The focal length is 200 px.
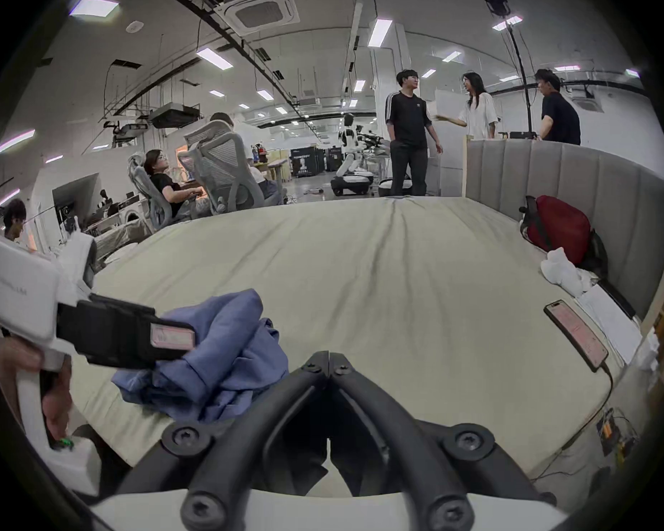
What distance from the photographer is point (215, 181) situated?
43.26 inches

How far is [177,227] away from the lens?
38.72 inches

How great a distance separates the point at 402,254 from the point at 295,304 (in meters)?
0.265

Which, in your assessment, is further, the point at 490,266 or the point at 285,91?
the point at 285,91

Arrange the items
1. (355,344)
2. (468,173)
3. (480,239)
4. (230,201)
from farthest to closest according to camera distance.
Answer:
(230,201), (468,173), (480,239), (355,344)

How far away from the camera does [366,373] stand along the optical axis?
0.207 m

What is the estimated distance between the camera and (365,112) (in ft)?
20.582

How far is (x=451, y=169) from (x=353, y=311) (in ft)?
10.296

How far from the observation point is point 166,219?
1297 millimetres

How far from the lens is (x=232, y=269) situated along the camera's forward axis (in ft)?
1.478

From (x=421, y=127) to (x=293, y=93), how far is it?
700.0 cm

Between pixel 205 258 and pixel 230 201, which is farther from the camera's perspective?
pixel 230 201

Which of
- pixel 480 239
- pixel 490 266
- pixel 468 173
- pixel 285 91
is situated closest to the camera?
pixel 490 266

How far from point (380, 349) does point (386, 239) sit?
0.345 m

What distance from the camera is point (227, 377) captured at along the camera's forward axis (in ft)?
0.505

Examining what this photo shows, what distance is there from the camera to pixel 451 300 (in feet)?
0.970

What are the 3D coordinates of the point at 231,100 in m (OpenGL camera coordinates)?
(-3.775, 6.200, -5.400)

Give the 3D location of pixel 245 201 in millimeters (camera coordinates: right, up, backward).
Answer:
(-565, 415, -1222)

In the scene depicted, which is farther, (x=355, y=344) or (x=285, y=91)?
(x=285, y=91)

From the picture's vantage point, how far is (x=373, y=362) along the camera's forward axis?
0.721 ft

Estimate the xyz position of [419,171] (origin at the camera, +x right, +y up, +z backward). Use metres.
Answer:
(1.044, 1.120, -2.127)

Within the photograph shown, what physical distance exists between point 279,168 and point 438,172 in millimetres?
2445

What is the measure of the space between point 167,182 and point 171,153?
682.8cm
